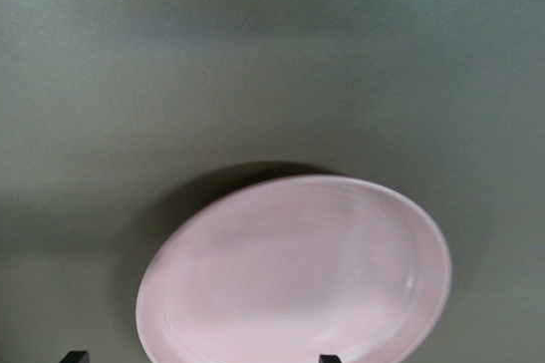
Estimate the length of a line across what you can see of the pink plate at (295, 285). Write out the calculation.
Physical size ≈ 19.7 cm
Edge pixels: (142, 343), (443, 238)
Size in the image = √((443 - 142)² + (343 - 238)²) = 319 px
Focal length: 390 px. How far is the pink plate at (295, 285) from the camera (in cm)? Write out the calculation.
Depth = focal length · physical size / size in the image = 390 · 19.7 / 319 = 24.1 cm
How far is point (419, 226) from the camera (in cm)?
23.1
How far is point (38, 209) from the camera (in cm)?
21.5
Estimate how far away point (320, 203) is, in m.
0.23
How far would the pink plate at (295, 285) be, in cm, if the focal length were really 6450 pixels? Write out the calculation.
Depth = focal length · physical size / size in the image = 6450 · 19.7 / 319 = 398.3 cm
